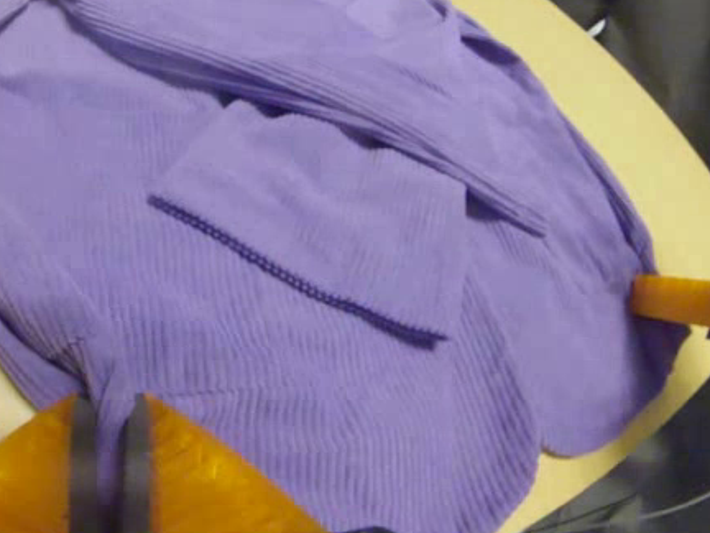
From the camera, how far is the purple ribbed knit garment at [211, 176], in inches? About 8 in from the camera.
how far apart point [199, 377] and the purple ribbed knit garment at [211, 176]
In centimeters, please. My estimate is 10 cm.
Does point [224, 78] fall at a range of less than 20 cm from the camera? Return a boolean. false
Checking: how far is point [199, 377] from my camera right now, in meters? 0.16 m from the camera.
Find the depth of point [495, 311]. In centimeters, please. Roughly 24 cm.
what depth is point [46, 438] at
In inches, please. The depth is 4 in.
